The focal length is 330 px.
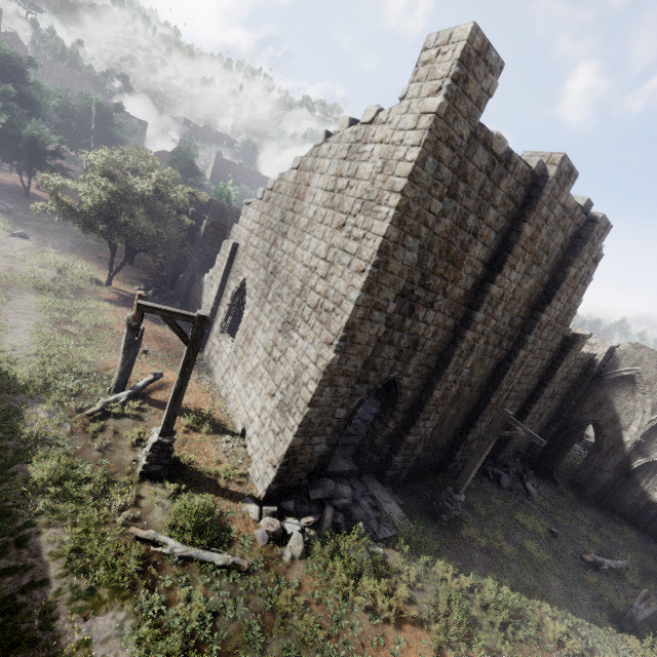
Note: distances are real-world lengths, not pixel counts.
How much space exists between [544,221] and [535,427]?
1465 cm

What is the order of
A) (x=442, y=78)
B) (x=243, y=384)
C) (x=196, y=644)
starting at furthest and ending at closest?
(x=243, y=384), (x=442, y=78), (x=196, y=644)

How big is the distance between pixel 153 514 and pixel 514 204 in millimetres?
12899

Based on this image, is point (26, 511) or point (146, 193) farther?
point (146, 193)

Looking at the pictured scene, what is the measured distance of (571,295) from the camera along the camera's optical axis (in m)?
14.5

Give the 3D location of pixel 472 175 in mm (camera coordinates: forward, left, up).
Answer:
(8523, -3742, 3982)

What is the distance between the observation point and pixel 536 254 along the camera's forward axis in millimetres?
11570

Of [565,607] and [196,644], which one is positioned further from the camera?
[565,607]

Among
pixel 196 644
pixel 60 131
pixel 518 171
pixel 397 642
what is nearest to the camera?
pixel 196 644

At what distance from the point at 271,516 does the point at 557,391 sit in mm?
18126

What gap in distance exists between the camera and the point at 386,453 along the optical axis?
40.9ft

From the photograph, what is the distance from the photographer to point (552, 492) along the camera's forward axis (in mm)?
19500

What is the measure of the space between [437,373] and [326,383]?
4776mm

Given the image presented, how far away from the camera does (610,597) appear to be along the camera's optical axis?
11.8m

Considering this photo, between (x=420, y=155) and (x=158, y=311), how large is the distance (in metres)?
6.71

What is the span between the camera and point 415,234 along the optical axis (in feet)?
26.0

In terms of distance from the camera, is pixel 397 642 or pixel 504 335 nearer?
pixel 397 642

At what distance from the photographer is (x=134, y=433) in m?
9.94

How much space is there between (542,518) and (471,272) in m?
13.1

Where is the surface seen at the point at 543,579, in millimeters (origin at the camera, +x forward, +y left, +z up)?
(11383, -7452, -8697)

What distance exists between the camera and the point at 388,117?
8352 mm

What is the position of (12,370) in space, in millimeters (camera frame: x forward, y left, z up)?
(9945, 9557, -1259)

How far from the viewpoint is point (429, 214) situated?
787cm
